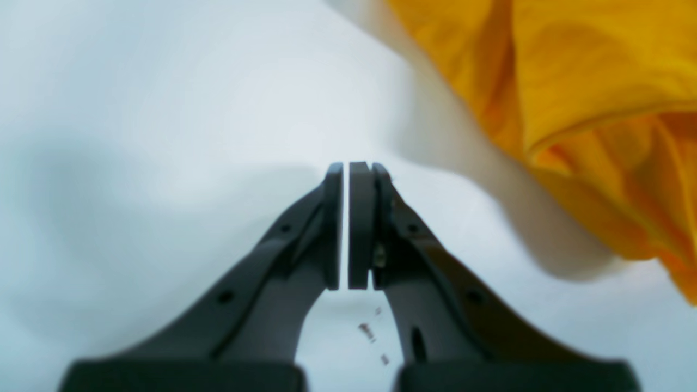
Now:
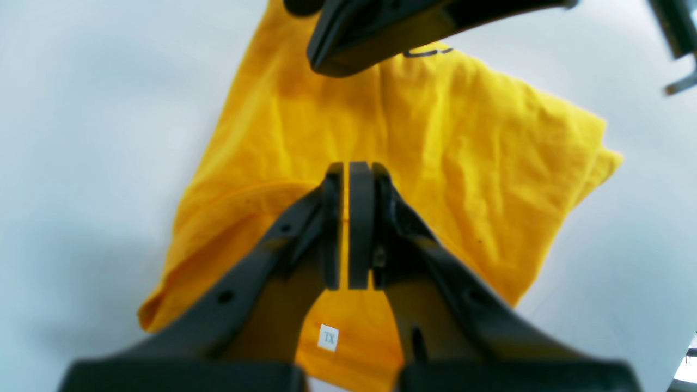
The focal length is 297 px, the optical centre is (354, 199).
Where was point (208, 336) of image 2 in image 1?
on the gripper
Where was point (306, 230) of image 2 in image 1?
on the gripper
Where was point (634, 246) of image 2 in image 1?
out of view
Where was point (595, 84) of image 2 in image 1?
out of view
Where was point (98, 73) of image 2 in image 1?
out of view
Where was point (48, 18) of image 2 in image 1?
out of view
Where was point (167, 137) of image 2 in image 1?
out of view
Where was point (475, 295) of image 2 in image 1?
on the gripper
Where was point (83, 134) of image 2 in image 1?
out of view
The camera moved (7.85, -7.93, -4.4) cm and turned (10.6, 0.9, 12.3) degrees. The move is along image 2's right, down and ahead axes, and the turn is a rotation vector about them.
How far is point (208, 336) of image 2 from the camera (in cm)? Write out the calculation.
In image 1: it moves with the camera, so can't triangulate
Estimated depth ≈ 5.2 cm
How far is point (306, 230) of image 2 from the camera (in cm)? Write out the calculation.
In image 1: it moves with the camera, so can't triangulate
Estimated depth ≈ 8.5 cm
